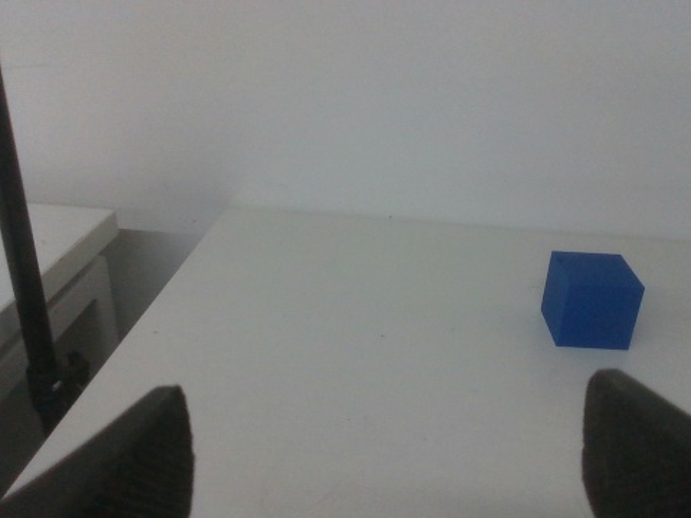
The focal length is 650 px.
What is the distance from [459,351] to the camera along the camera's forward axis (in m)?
0.455

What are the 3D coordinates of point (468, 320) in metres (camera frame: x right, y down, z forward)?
(0.094, 0.047, 0.492)

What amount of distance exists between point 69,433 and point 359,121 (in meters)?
0.372

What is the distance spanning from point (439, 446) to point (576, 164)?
1.150 ft

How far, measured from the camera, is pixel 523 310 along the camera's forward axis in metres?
0.507

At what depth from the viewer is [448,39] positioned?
0.571 meters

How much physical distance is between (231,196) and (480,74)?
0.275 meters

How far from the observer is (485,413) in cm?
39.5

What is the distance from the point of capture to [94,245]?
624 millimetres

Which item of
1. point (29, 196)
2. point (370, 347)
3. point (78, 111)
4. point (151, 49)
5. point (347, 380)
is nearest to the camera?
point (347, 380)

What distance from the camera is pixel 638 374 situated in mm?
432

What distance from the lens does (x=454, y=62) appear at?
580mm

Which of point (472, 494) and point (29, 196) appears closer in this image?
point (472, 494)

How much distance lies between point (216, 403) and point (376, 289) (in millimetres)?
179

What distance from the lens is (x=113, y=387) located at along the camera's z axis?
415mm

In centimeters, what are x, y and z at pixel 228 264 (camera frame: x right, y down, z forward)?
(-10.2, 0.4, 57.4)

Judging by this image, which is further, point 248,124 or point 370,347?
point 248,124

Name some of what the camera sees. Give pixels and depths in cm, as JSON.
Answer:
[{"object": "blue cube", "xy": [590, 300], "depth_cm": 43.9}, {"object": "thin black pole", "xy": [10, 216], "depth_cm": 45.1}]
